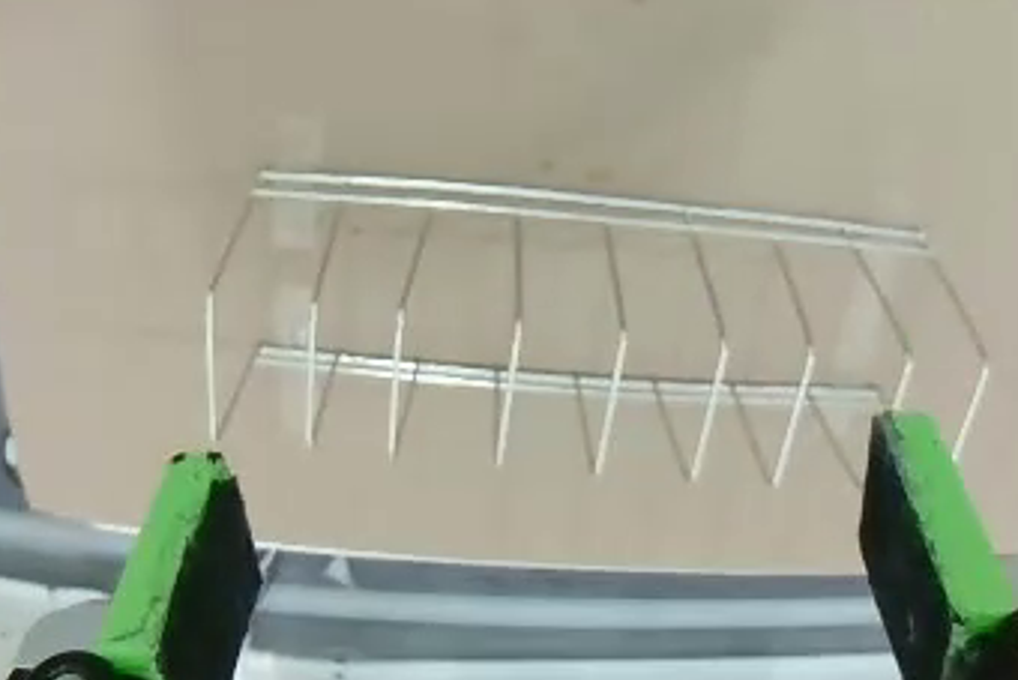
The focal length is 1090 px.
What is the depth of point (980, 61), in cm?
45.5
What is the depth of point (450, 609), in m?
1.781
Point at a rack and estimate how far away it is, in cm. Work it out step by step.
Pixel: (645, 322)
Opposite edges: (208, 304), (987, 362)
Size in the image = √((987 - 208)² + (362 - 304)²) = 781 px
True size ≈ 37.9 cm
Distance = focal length · true size / size in the image = 1090 · 37.9 / 781 = 52.9 cm
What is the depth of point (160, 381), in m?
0.498
